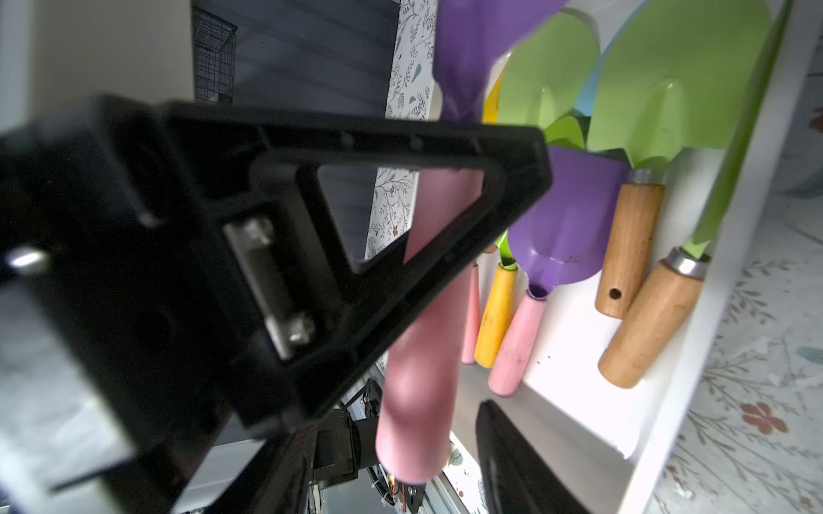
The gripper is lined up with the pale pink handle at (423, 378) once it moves 0.6 centimeters to the right and 2.4 centimeters up.
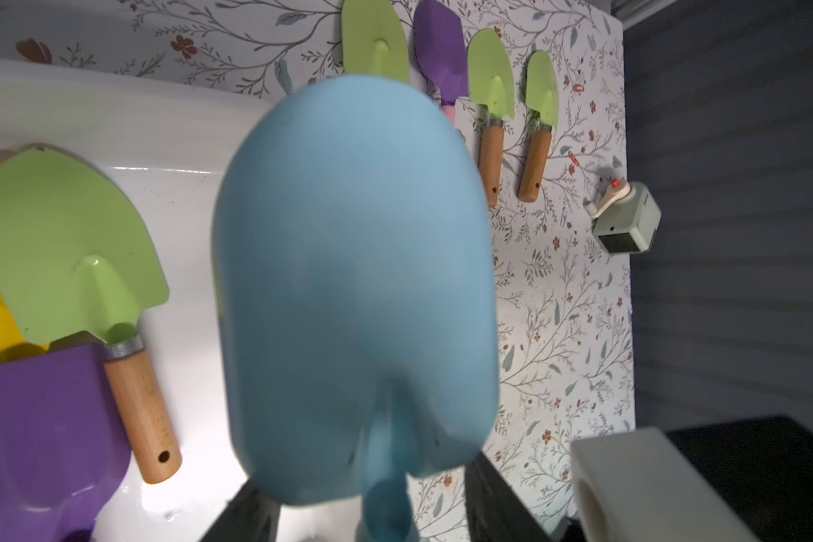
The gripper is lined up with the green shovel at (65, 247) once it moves 16.3 centimeters to the left and 2.8 centimeters up.
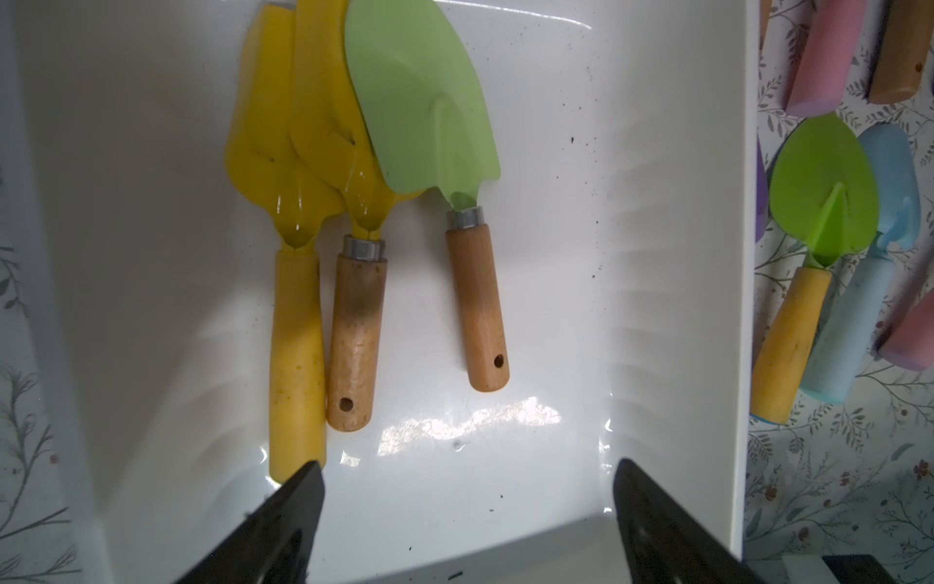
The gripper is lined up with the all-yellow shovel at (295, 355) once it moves 7.2 centimeters to the left and 0.3 centimeters up.
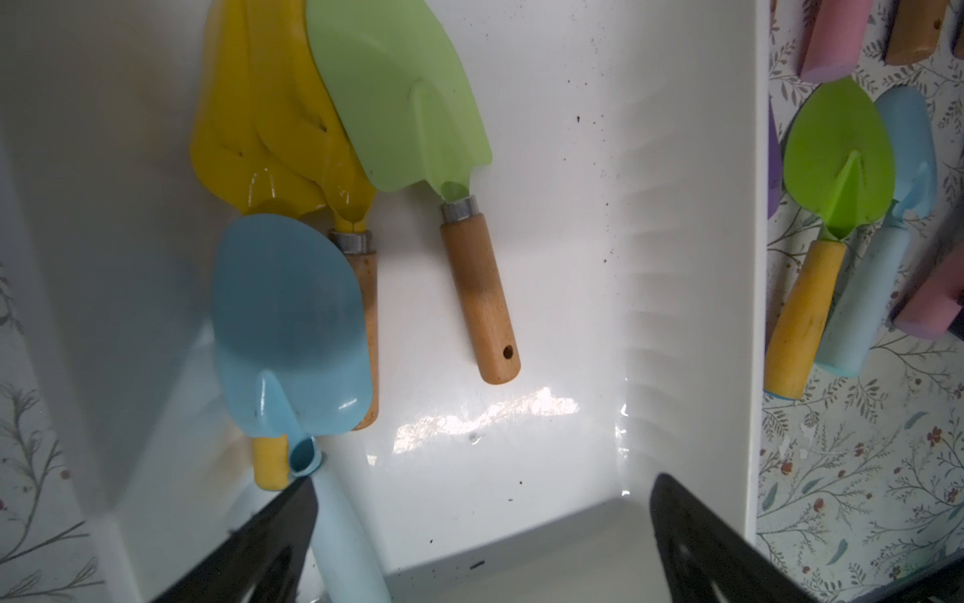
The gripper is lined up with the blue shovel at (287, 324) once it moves 7.6 centimeters to the left and 2.1 centimeters up.
